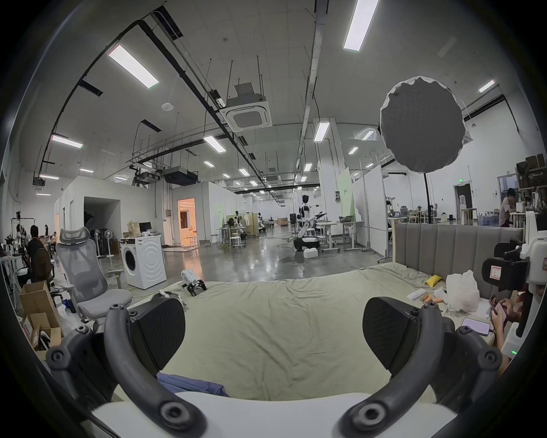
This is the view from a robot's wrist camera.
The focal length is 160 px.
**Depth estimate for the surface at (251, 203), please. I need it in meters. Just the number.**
7.94

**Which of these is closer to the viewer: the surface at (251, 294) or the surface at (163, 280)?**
surface at (251, 294)

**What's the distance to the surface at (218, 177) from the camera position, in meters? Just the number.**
7.94

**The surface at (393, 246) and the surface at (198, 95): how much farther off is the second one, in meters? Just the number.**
1.30

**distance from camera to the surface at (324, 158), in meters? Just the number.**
6.24

